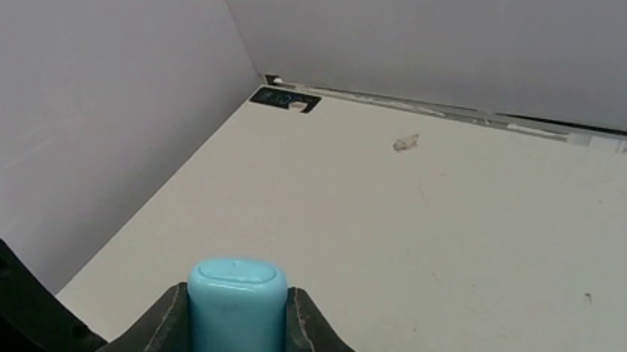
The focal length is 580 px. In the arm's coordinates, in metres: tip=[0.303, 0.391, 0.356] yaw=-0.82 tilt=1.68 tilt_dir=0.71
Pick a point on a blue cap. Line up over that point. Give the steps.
Blue cap: at (238, 296)
Going straight down, the gripper lands at: (238, 303)
Gap right in the picture ≈ 0.007 m
Gap up in the picture ≈ -0.012 m
Picture right, in the arm's axes = (cos(yaw), sin(yaw)) = (cos(-0.82), sin(-0.82)) = (0.682, -0.731)
Picture up, in the arm's axes = (-sin(yaw), cos(yaw)) = (0.731, 0.682)
Move = gap right × picture right + gap up × picture up = 0.007 × (0.682, -0.731) + (-0.012) × (0.731, 0.682) = (-0.004, -0.013) m
New position = tip + move = (0.303, 0.391) + (-0.004, -0.013) = (0.299, 0.378) m
Length of the move = √((-0.004)² + (-0.013)²) = 0.014 m
Lined up already (within 0.02 m)? 0.014 < 0.02, so yes
